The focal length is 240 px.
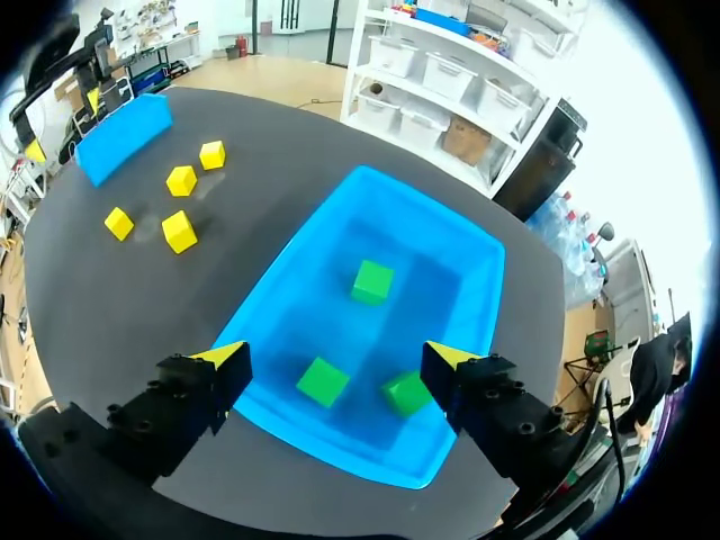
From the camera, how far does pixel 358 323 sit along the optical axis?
216 mm

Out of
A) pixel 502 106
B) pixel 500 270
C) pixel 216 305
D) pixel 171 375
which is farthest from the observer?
pixel 502 106

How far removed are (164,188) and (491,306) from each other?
0.428 meters

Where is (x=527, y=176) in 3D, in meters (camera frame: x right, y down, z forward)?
(1.132, -0.543, 1.097)

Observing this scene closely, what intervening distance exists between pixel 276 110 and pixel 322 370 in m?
0.454

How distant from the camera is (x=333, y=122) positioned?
0.377 m

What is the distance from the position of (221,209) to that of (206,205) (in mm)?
26

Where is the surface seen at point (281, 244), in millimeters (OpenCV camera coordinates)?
(-69, -19, 249)

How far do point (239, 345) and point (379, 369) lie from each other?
0.448 feet

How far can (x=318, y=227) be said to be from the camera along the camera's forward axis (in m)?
0.182

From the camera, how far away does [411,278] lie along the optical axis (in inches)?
9.63

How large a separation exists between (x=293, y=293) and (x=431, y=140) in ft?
4.658

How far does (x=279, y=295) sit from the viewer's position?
0.181 meters

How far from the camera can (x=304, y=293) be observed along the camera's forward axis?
222mm

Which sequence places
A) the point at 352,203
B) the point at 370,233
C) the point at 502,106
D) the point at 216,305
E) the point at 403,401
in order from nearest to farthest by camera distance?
the point at 403,401 < the point at 216,305 < the point at 352,203 < the point at 370,233 < the point at 502,106

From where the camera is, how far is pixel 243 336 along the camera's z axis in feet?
0.478

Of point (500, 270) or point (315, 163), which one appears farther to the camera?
point (315, 163)

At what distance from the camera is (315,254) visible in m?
0.220

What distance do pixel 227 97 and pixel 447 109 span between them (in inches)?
55.94

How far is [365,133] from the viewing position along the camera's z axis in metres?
0.371

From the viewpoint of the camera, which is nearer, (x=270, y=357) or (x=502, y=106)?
(x=270, y=357)

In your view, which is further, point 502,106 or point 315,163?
point 502,106

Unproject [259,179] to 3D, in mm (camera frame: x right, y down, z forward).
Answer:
(-116, -112, 290)
